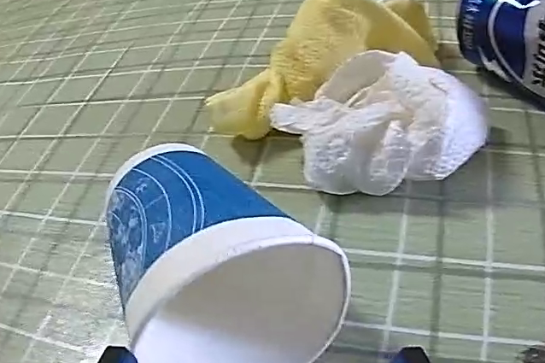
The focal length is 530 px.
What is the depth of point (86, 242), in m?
0.244
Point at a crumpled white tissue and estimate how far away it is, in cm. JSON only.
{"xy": [384, 134], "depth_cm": 20.6}
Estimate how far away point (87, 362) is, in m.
0.198
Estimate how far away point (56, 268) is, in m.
0.237
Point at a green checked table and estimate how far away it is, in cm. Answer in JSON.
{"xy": [0, 113], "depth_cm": 35.8}
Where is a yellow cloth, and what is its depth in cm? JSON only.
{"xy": [333, 44], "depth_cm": 23.5}
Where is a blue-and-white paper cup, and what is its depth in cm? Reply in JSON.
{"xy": [205, 266], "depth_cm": 12.6}
